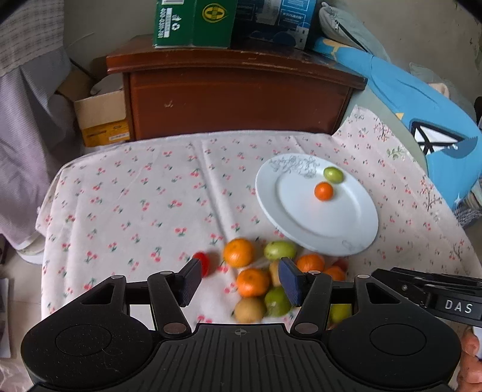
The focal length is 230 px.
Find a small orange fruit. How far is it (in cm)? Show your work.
Position in the image: (323, 191)
Edges: (316, 184), (331, 199)
Size in the image = √((331 - 316)² + (199 - 184)²) = 21 px
Real size ≈ 3.2 cm
Distance from the camera = focal length · real size / size in the image = 230 · 3.2 / 21 = 35.0 cm
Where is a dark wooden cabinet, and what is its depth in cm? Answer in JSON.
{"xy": [235, 96], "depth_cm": 35.9}
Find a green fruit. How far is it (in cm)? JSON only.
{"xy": [333, 175], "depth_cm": 35.2}
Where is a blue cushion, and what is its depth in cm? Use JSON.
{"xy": [422, 105], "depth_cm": 27.3}
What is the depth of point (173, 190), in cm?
30.7
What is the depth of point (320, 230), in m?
0.293
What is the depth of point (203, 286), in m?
0.225
